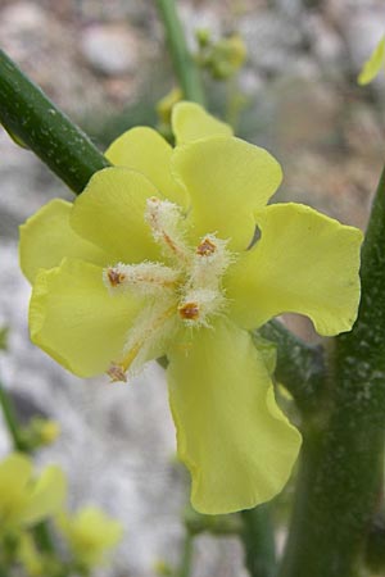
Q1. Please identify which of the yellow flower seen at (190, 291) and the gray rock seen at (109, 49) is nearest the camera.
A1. the yellow flower

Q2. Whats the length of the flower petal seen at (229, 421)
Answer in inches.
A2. ~0.5 in

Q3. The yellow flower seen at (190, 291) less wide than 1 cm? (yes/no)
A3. no

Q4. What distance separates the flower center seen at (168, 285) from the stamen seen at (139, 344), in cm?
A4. ~0.5 cm

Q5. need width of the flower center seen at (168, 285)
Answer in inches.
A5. ~0.4 in

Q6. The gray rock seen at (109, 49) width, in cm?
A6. ~2.7 cm

